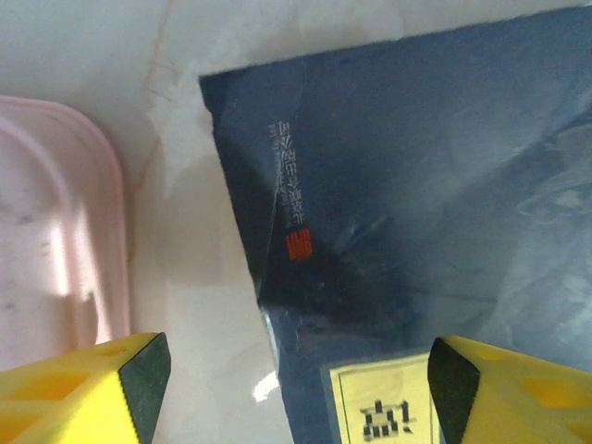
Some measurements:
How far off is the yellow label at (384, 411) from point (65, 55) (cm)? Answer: about 12.2 centimeters
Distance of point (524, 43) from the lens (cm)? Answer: about 7.0 centimeters
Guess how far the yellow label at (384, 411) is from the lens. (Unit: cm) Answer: about 10.2 centimeters
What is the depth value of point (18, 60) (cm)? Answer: about 8.4 centimeters
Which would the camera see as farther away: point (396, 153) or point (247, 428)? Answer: point (247, 428)
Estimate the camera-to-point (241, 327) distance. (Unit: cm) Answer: about 10.9 centimeters
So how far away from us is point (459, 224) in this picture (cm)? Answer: about 8.3 centimeters
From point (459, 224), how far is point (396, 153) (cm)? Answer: about 2.3 centimeters
